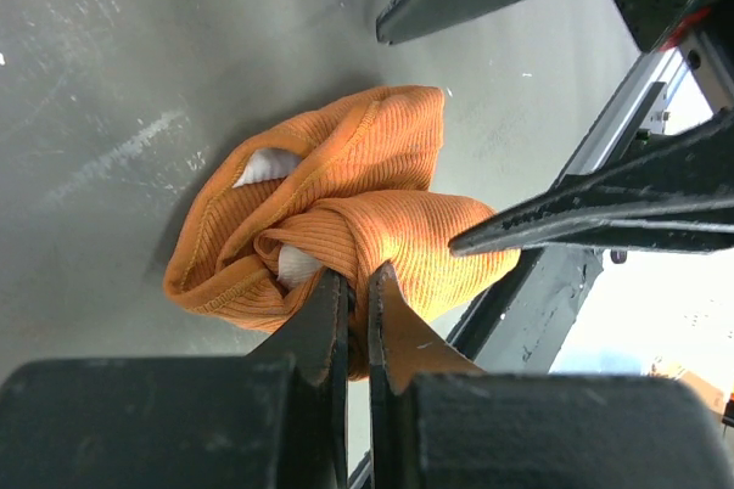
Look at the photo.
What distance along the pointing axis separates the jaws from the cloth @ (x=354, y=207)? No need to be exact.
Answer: 1 cm
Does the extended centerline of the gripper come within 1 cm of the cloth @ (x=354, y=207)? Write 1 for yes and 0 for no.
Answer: 0
